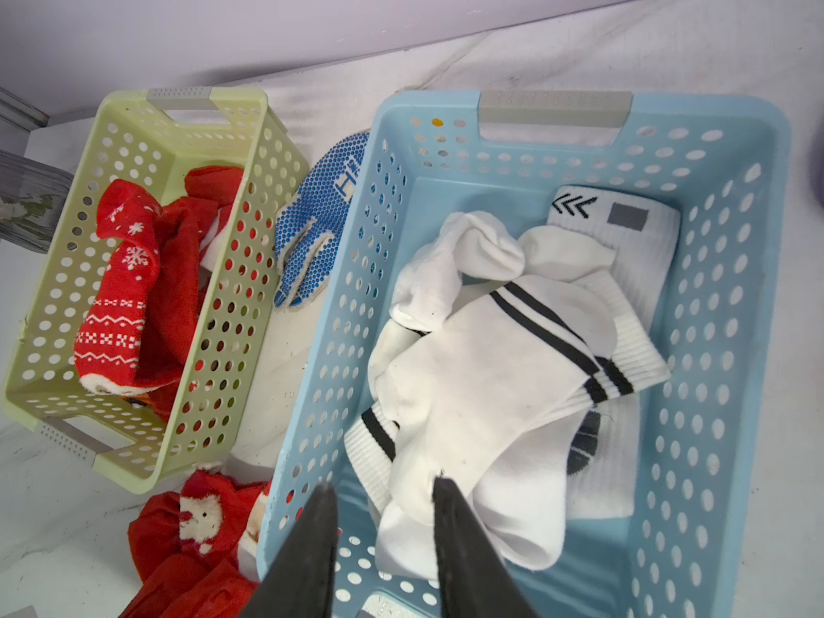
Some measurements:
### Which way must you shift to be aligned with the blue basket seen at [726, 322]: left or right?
right

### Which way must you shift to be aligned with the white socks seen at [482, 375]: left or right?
right

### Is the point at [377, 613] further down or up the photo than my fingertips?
down

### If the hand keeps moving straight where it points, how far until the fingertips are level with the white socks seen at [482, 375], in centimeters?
9.6 centimetres

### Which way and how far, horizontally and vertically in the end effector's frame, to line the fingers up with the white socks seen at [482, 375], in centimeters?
right 5.6 centimetres; down 3.4 centimetres

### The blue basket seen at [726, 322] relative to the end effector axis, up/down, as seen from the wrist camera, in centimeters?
up 0.5 centimetres

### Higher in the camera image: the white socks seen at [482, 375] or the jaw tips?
the white socks seen at [482, 375]

